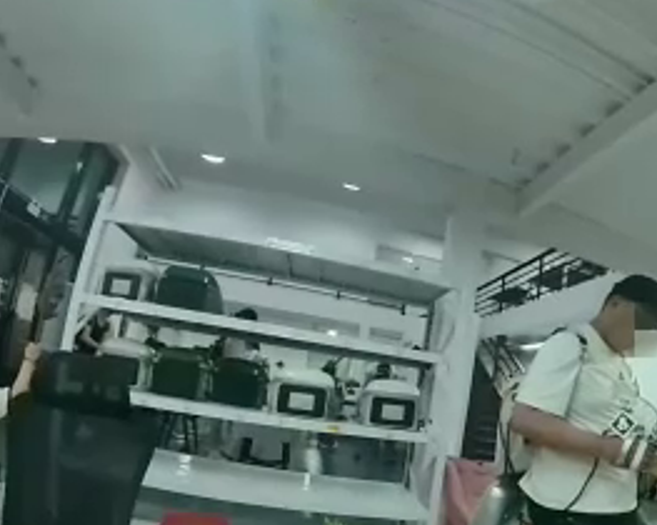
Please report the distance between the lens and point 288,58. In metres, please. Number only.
2.30

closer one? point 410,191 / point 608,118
point 608,118

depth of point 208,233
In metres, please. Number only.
2.04

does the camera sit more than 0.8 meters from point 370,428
yes

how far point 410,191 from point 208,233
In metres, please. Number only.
1.47

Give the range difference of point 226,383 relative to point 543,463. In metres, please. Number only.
1.09

